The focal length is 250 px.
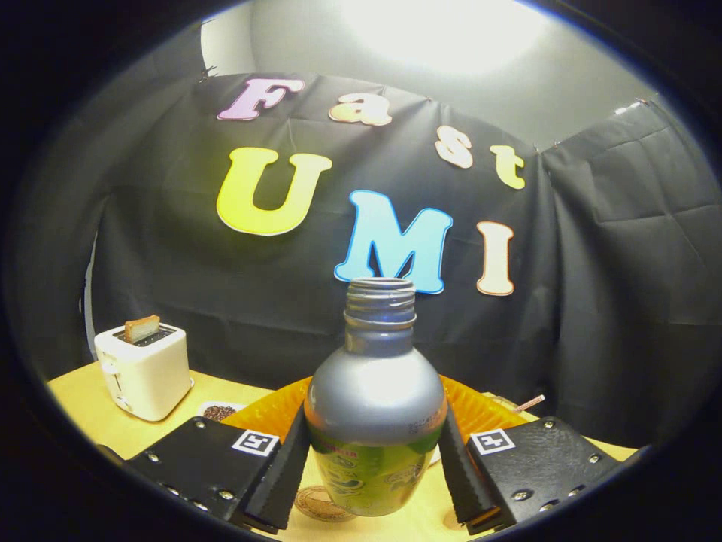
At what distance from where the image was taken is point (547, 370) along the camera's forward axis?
65.7cm

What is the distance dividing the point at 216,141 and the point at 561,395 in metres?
1.497

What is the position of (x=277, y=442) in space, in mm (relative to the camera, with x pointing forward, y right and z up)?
(66, -33, -72)

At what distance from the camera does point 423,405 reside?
0.270 feet

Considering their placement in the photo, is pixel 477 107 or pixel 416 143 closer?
pixel 416 143

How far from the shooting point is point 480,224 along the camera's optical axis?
746 mm

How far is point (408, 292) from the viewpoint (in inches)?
3.89

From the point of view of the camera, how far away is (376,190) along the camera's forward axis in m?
0.661

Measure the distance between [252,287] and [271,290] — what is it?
2.00 inches

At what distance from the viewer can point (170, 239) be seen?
0.516 meters

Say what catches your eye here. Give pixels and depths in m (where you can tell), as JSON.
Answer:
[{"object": "small dish", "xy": [219, 411], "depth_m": 0.330}, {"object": "orange tray", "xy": [482, 411], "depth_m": 0.087}, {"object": "white toaster", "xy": [144, 369]}, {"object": "uncapped bottle", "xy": [375, 421], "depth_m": 0.076}, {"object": "round coaster", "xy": [320, 503]}, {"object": "yellow table", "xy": [92, 411]}]

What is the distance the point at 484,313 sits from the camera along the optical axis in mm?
713

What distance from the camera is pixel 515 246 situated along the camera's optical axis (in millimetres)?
782

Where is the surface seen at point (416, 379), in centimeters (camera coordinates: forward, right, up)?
(9.0, 2.2, -5.1)

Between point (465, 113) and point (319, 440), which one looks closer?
point (319, 440)

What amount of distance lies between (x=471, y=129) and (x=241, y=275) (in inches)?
42.49

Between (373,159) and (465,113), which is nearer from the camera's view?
(373,159)

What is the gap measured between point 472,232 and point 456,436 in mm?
767
